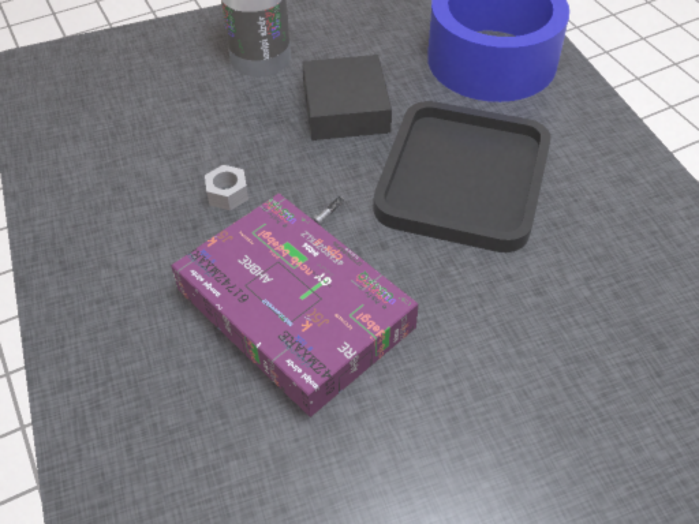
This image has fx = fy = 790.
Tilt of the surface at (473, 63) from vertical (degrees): 0
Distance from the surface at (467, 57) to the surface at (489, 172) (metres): 0.090
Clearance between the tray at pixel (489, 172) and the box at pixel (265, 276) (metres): 0.043
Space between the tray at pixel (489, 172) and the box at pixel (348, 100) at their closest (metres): 0.007
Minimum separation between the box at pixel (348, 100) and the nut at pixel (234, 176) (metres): 0.060
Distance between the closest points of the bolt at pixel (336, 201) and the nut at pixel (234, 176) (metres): 0.047
